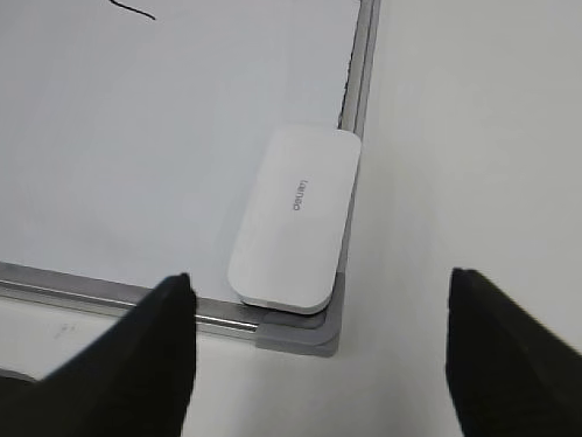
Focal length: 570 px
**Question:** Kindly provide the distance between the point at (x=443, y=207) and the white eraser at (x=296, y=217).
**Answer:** As the crow flies, the point at (x=443, y=207) to the white eraser at (x=296, y=217) is 118 millimeters.

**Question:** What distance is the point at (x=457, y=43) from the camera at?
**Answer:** The camera's distance to the point at (x=457, y=43) comes out to 494 millimeters.

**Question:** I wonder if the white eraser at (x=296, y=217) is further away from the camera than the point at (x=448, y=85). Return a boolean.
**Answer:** False

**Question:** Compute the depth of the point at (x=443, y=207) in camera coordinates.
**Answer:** The camera sees the point at (x=443, y=207) at a depth of 398 millimeters.

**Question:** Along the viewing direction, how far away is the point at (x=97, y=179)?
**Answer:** The photo places the point at (x=97, y=179) at a depth of 389 millimeters.

